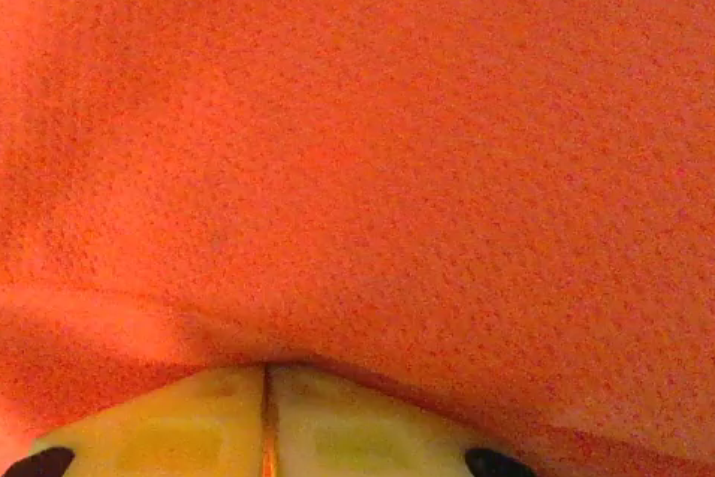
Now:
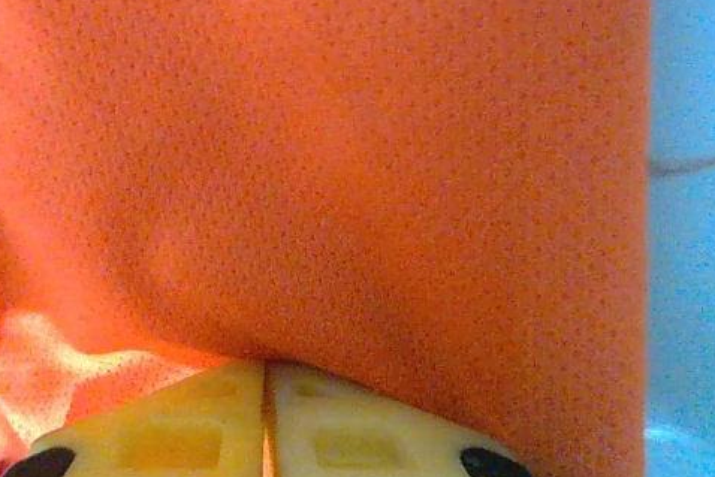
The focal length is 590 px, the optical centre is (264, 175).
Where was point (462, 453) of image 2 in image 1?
on the gripper
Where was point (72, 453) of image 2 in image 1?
on the gripper
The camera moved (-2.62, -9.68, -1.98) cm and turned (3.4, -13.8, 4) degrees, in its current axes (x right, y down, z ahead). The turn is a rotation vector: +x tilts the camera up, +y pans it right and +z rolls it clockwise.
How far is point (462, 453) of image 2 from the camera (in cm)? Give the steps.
In image 1: it moves with the camera, so can't triangulate
Estimated depth ≈ 6.3 cm
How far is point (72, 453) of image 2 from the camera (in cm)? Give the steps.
In image 1: it moves with the camera, so can't triangulate
Estimated depth ≈ 6.3 cm
